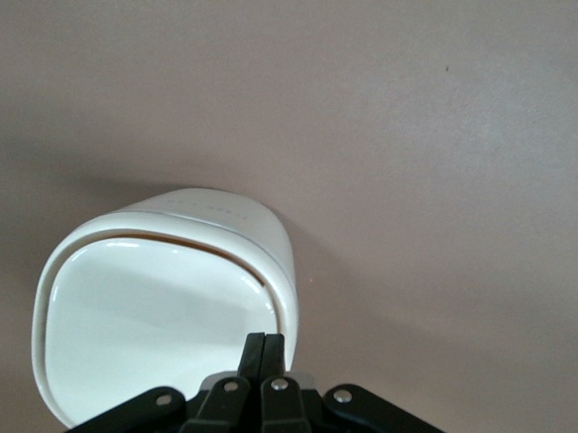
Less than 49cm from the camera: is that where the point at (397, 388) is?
Yes
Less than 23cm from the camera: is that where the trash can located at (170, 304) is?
Yes
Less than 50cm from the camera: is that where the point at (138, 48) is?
Yes
